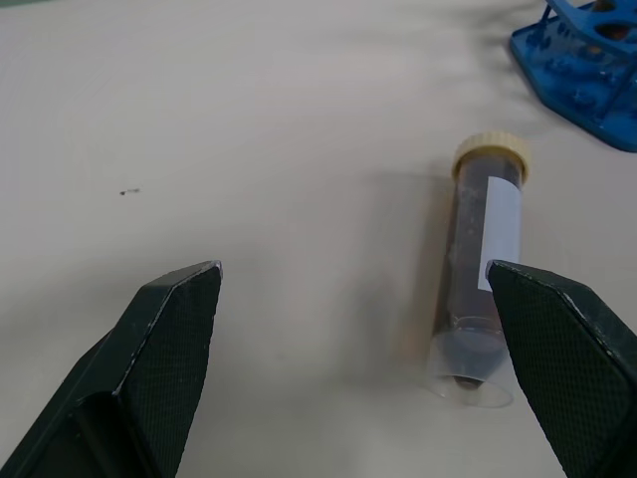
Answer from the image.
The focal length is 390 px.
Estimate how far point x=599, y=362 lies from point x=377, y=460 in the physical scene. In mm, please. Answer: ~79 mm
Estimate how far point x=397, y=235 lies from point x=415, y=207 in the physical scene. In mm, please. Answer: ~21 mm
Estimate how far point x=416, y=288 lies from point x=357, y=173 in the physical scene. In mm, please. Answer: ~72 mm
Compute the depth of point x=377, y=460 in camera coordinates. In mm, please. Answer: ~119 mm
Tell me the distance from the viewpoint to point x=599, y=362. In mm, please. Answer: ~62 mm
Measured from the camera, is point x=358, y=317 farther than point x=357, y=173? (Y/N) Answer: N
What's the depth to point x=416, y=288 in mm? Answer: ~166 mm
